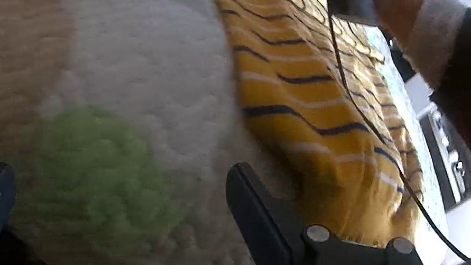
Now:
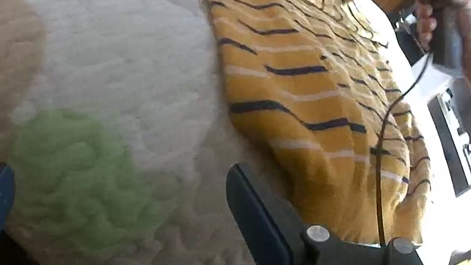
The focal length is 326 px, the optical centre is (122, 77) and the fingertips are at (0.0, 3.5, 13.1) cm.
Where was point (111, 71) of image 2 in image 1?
[137, 71]
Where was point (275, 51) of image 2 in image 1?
[285, 60]
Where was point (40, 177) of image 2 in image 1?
[62, 173]
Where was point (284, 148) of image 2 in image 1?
[295, 150]
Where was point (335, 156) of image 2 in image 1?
[343, 159]
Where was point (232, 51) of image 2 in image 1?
[247, 58]
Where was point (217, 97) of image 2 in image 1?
[233, 101]
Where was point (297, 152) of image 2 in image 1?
[307, 155]
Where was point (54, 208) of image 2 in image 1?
[72, 205]
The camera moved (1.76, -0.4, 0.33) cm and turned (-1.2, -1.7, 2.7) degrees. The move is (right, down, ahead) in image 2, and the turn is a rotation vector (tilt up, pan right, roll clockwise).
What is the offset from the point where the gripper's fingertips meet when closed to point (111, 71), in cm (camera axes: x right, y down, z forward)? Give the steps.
Same point in image 1: (137, 71)
Lens distortion: small
Corrected for the turn = (137, 71) rotated by (1.2, 1.7, -2.7) degrees = (146, 63)
Shift in x = 146 - 111 = 35 px
Pixels from centre = 146 - 122 = 24 px
Depth = (focal length × move right - pixels from centre × move ahead) / shift = (326 × 1.76 - 24 × 0.33) / 35 = (573.76 - 7.92) / 35 = 565.84 / 35 = 16.2 cm
Right of the camera = (x - centre x) × depth / focal length = (111 - 122) × 16.2 / 326 = -0.5 cm
Down from the camera = (y - centre y) × depth / focal length = (71 - 77) × 16.2 / 326 = -0.3 cm
From the fingertips = (right, down, depth) - fingertips = (-0.5, -0.3, 16.2) - (0.0, 3.5, 13.1) = (-0.5, -3.8, 3.1) cm
Would closing now pinch that exact spot? no
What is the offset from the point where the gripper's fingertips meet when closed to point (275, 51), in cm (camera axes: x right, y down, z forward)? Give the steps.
Same point in image 1: (285, 60)
Lens distortion: too large to triangulate
Depth by eye ≈ 20.8 cm
Right of the camera ≈ 10.6 cm
Down from the camera ≈ -1.8 cm
From the fingertips = (right, down, depth) - fingertips = (10.6, -1.8, 20.8) - (0.0, 3.5, 13.1) = (10.6, -5.3, 7.7) cm
Would closing now pinch that exact spot? no
